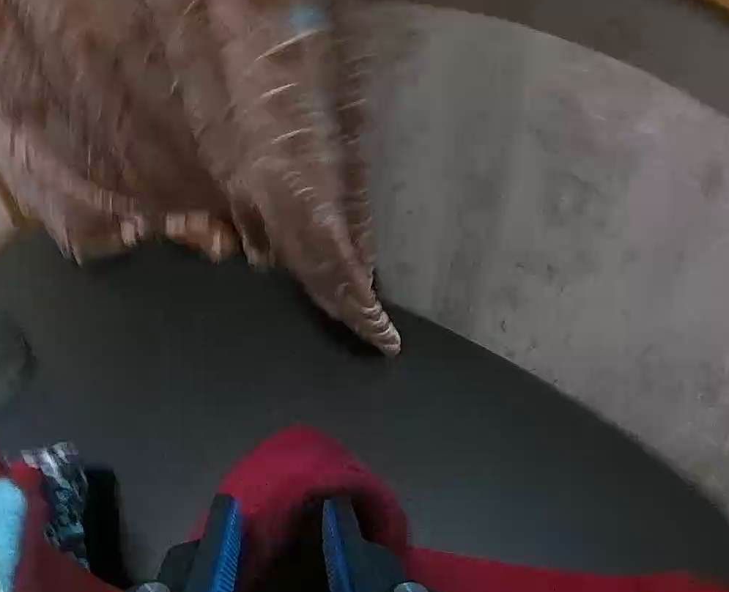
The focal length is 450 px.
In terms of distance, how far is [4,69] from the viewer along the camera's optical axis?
26.8cm

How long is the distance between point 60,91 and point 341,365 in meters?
0.346

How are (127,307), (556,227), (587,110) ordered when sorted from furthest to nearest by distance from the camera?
1. (127,307)
2. (556,227)
3. (587,110)

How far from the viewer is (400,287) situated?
44.7 centimetres

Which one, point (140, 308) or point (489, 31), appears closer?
point (489, 31)

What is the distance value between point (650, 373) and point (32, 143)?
586mm

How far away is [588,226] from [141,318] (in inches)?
15.86

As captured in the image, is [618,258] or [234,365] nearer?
[618,258]

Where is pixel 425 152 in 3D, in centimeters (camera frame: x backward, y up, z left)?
(-34.1, 11.3, -5.0)

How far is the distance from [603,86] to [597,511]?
299 mm

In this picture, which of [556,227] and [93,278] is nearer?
[556,227]

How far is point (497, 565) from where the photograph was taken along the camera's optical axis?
0.834 feet

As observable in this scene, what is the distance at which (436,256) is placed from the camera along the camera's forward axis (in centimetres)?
39.7

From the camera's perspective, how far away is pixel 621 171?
0.819 feet

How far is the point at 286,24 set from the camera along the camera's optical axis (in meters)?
0.195

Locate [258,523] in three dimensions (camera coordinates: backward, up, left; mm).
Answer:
(-111, -63, 28)

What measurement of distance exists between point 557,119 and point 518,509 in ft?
0.886

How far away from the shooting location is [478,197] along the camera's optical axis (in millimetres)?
336

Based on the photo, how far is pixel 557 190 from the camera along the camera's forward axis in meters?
0.289

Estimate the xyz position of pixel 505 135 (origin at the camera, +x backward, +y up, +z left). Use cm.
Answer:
(-29.1, 11.4, -10.1)

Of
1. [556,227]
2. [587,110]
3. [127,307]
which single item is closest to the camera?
[587,110]

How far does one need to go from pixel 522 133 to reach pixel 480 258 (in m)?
0.118

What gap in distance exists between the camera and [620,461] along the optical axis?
0.322 m
